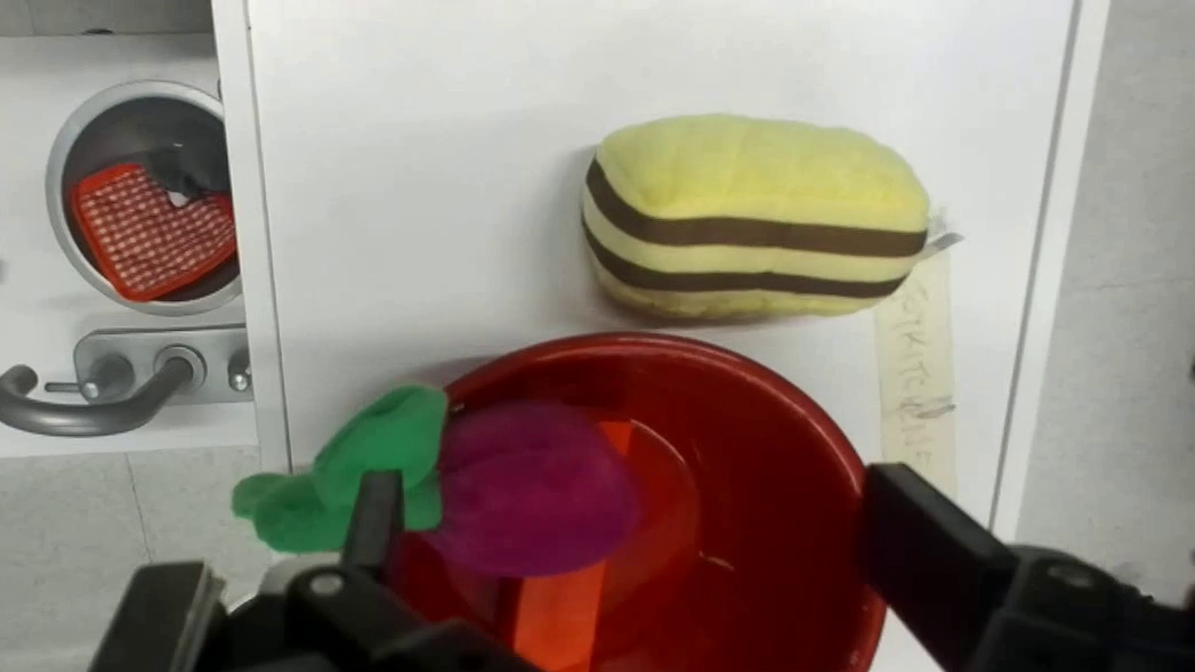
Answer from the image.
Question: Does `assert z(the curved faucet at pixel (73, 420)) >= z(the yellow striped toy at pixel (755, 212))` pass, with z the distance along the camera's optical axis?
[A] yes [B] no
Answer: A

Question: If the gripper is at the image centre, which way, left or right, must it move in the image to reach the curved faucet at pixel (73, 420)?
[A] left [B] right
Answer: A

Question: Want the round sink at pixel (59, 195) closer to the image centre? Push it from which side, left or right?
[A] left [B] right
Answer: A

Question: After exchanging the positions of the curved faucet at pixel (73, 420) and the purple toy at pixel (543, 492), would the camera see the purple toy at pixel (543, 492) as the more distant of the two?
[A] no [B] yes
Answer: B

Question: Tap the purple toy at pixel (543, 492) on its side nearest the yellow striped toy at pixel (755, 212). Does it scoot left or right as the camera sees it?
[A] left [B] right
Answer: A

